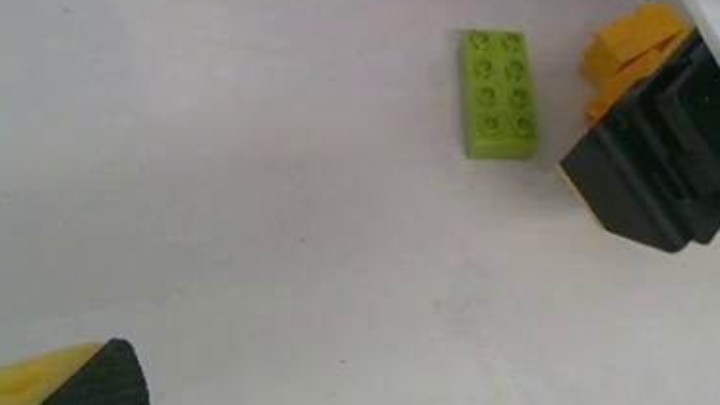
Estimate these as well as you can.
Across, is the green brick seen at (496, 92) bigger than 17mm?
yes
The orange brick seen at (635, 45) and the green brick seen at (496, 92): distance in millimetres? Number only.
77
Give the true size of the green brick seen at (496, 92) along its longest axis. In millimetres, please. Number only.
65
